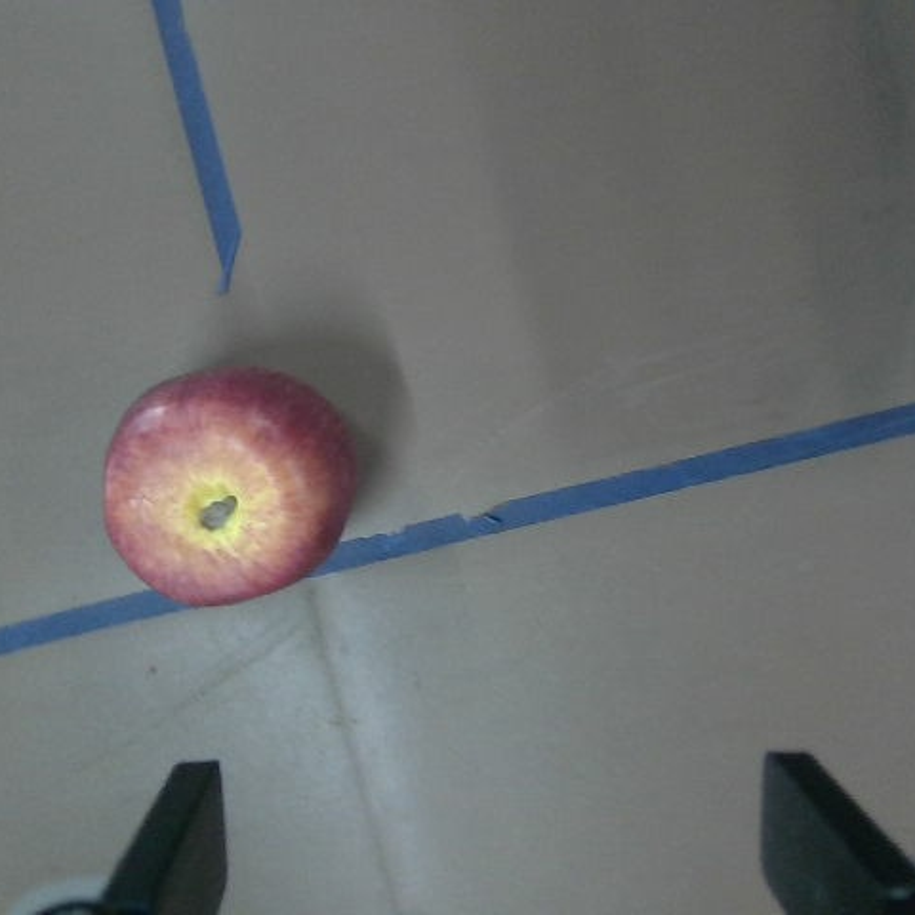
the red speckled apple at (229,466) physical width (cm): 7
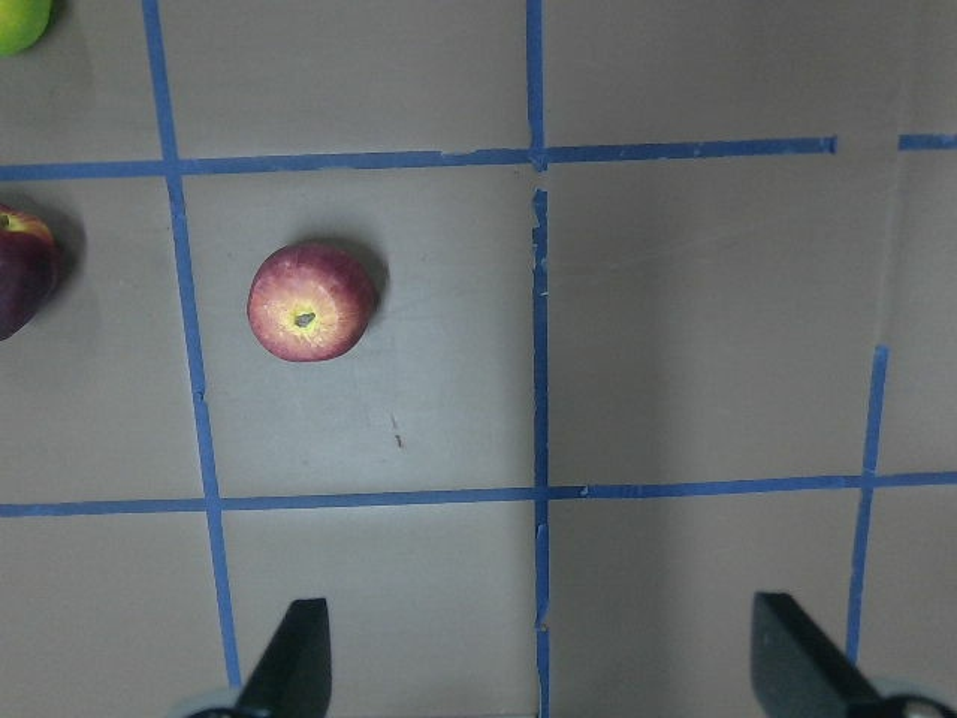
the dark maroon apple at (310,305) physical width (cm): 7
